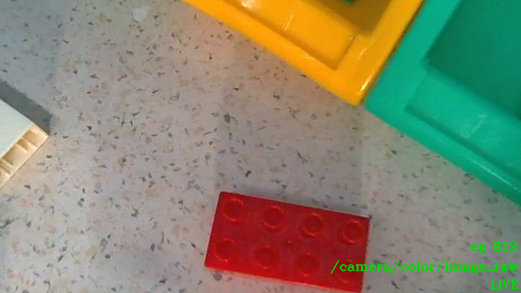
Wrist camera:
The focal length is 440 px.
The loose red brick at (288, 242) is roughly 3.1 centimetres across.
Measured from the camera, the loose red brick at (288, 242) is 17.4 centimetres away.
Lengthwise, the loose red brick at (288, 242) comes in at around 6.2 centimetres.
